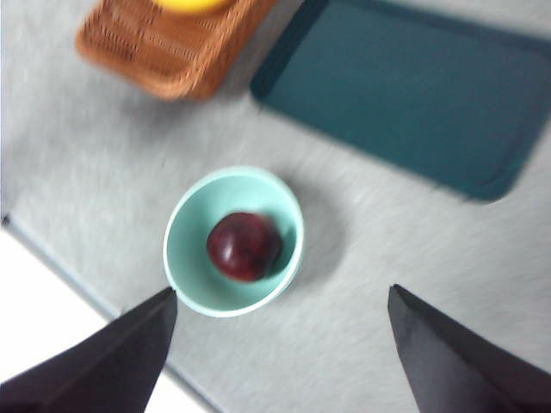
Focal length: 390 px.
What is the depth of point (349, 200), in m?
0.345
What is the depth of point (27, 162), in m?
0.490
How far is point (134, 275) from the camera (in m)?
0.390
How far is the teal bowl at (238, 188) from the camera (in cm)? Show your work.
True size ≈ 12.3 cm
Edges: (233, 167), (233, 316)
Apparent size = 316 − 167 = 149 px
Distance from the camera = focal length × true size ÷ apparent size = 390 × 12.3 ÷ 149 = 32.2 cm
